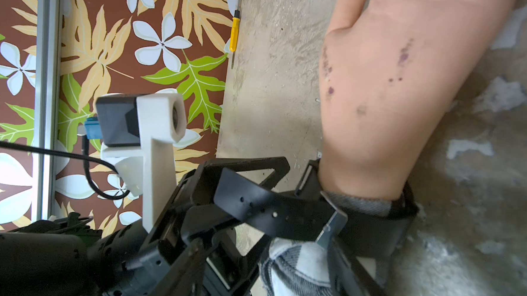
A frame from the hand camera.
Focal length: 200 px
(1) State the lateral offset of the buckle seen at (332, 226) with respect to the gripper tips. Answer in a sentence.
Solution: Centering the tool tip on the buckle seen at (332, 226) calls for a sideways translation of 0.031 m to the right.
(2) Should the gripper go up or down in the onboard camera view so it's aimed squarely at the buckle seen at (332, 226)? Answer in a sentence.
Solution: As shown by the wrist cam, the gripper reaches the buckle seen at (332, 226) in aim by moving up.
